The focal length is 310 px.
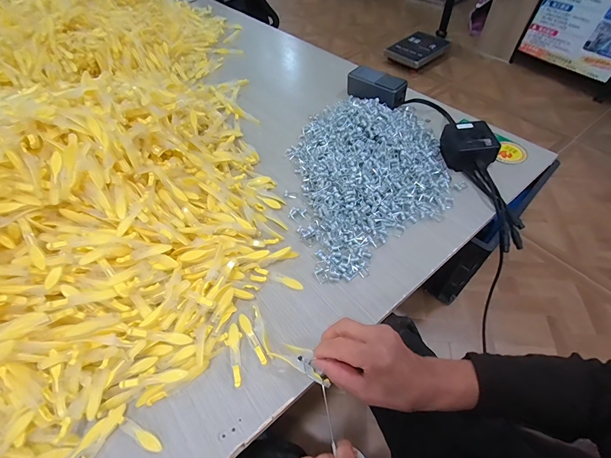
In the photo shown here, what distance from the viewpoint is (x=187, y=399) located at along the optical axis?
36.9 cm

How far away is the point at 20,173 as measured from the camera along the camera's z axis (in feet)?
1.385

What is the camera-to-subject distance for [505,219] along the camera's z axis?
18.41 inches

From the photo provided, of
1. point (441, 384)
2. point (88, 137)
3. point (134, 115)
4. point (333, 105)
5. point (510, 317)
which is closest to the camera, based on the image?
point (441, 384)

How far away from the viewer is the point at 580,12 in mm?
1864

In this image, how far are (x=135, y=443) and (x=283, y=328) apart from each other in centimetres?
20.5

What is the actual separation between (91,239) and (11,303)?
0.116 m

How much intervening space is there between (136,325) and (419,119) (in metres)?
0.624

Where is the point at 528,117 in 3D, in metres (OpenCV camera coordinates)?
(1.258, -0.628, 1.743)

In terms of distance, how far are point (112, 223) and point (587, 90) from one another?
8.202ft

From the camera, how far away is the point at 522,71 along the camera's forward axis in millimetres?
2027

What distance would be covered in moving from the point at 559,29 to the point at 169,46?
2379 mm

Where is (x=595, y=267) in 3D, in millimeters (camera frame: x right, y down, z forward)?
(1108, 149, 1177)

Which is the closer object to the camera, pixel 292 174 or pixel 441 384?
pixel 441 384

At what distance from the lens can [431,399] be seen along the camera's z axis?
12.10 inches

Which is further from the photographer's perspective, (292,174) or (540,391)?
(292,174)

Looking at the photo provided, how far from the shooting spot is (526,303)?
110.7 cm

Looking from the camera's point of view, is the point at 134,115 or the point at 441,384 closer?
the point at 441,384

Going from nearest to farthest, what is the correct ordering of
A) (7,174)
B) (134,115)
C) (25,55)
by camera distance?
(7,174)
(134,115)
(25,55)

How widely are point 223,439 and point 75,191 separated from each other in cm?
39.4

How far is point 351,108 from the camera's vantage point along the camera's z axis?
1.940 feet

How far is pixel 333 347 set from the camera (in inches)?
12.45

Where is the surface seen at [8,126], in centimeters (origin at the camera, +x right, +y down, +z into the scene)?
(-42.0, -14.5, 43.6)
